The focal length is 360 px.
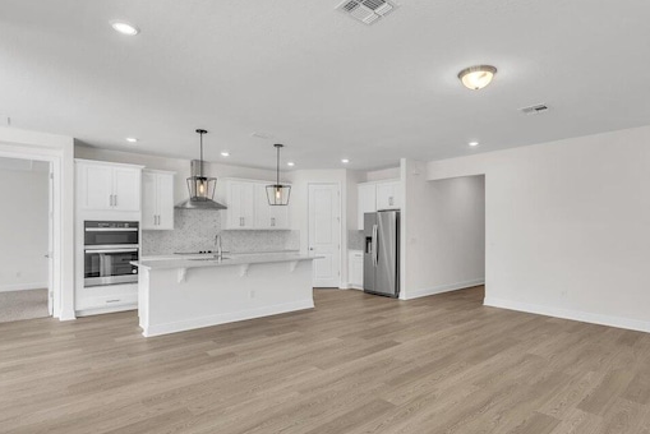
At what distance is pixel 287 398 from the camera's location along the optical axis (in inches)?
111

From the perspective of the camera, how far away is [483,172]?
619cm

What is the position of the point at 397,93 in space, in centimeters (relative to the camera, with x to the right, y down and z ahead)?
(73, -122, 353)

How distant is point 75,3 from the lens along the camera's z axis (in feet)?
7.45

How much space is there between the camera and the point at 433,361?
11.4ft

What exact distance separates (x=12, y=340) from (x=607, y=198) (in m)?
7.81

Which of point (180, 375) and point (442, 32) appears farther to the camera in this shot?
point (180, 375)

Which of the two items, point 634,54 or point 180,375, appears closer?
point 634,54

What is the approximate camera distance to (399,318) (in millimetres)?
5236

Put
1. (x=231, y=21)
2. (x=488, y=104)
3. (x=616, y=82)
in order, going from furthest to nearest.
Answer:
(x=488, y=104) > (x=616, y=82) > (x=231, y=21)

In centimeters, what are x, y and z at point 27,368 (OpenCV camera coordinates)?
(-280, 144, 361)

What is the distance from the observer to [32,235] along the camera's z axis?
331 inches

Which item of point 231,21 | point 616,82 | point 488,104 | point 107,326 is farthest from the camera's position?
point 107,326

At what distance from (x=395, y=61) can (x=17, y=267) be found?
30.2 ft

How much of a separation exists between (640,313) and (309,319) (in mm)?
4466

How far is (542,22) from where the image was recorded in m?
2.23

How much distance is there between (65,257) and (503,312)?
663cm

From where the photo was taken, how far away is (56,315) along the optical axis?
18.3 feet

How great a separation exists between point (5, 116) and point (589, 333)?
7.68 meters

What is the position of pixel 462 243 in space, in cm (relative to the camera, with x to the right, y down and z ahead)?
(311, 59, 777)

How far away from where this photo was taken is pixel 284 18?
232 cm

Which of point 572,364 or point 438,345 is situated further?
point 438,345

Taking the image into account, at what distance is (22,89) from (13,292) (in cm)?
595
